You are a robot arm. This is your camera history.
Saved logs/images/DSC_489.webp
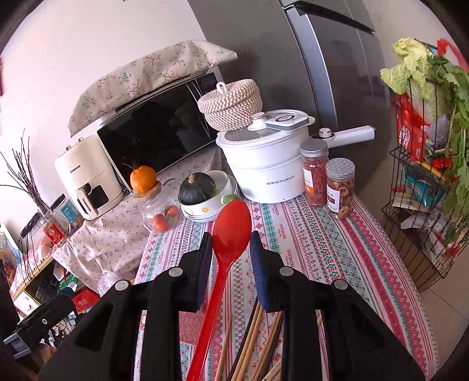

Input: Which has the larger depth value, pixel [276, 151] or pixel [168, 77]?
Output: Pixel [168, 77].
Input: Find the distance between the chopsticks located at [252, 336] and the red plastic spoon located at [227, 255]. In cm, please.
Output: 20.8 cm.
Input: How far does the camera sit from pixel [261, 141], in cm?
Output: 33.3 cm.
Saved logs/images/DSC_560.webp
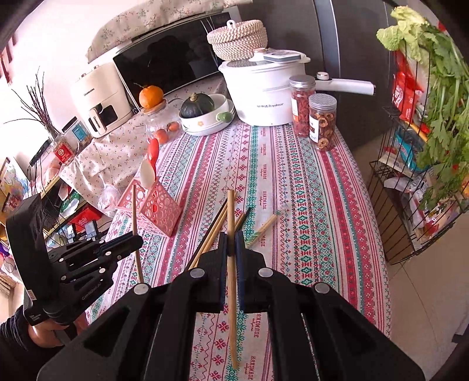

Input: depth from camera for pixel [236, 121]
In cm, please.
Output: 52.2 cm.
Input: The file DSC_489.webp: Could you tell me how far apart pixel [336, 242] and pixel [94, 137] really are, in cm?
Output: 81.0 cm.
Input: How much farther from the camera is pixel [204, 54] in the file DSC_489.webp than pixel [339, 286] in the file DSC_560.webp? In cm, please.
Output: 27.0 cm.
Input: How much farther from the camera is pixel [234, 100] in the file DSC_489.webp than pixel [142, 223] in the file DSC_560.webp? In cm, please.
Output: 6.8 cm.
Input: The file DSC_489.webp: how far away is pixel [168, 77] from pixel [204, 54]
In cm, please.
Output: 14.5 cm.
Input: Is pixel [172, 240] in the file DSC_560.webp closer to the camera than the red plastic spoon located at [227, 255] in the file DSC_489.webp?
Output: No.
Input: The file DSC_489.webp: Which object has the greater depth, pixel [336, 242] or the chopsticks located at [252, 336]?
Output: Pixel [336, 242].
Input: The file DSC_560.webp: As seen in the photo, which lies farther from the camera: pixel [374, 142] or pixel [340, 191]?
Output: Pixel [374, 142].
